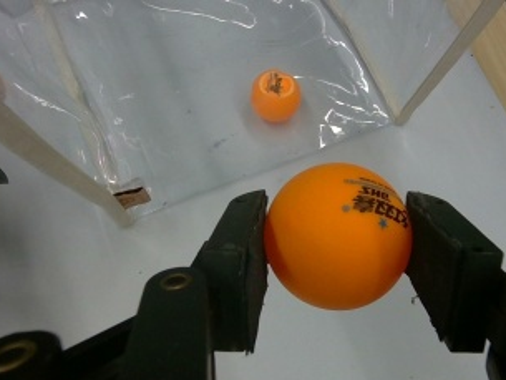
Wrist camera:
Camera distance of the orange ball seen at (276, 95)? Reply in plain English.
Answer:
I'd estimate 27.2 centimeters.
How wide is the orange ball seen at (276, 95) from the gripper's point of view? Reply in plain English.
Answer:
The orange ball seen at (276, 95): about 3.7 centimeters.
